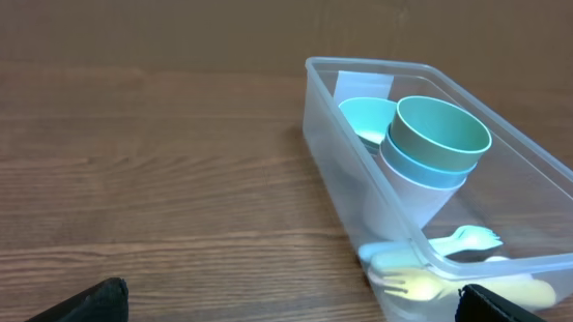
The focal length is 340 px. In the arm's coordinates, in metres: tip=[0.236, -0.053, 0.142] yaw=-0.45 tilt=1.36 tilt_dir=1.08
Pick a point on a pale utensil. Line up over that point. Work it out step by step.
Pale utensil: pixel (420, 286)
Spot straight below the gripper: below the picture
Error right in the picture ≈ 0.095 m
Error up in the picture ≈ 0.072 m
Picture right, in the arm's axes = (cos(yaw), sin(yaw)) = (cos(-0.45), sin(-0.45)) = (0.900, -0.435)
Picture up, in the arm's axes = (-sin(yaw), cos(yaw)) = (0.435, 0.900)
Move = error right · picture right + error up · picture up = 0.095 · (0.900, -0.435) + 0.072 · (0.435, 0.900) = (0.117, 0.023) m
Goal = tip + move = (0.236, -0.053) + (0.117, 0.023) = (0.353, -0.030) m
Length of the move = √(0.117² + 0.023²) = 0.119 m
Lined up already (within 0.02 m)? 0.119 ≥ 0.02, so no
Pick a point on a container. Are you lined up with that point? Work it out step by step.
Container: pixel (523, 197)
Spot straight below the gripper: below the picture
Error right in the picture ≈ 0.240 m
Error up in the picture ≈ 0.188 m
Picture right, in the arm's axes = (cos(yaw), sin(yaw)) = (cos(-0.45), sin(-0.45)) = (0.900, -0.435)
Picture up, in the arm's axes = (-sin(yaw), cos(yaw)) = (0.435, 0.900)
Move = error right · picture right + error up · picture up = 0.240 · (0.900, -0.435) + 0.188 · (0.435, 0.900) = (0.298, 0.065) m
Goal = tip + move = (0.236, -0.053) + (0.298, 0.065) = (0.534, 0.012) m
Length of the move = √(0.298² + 0.065²) = 0.305 m
Lined up (within 0.02 m)? 0.305 ≥ 0.02, so no
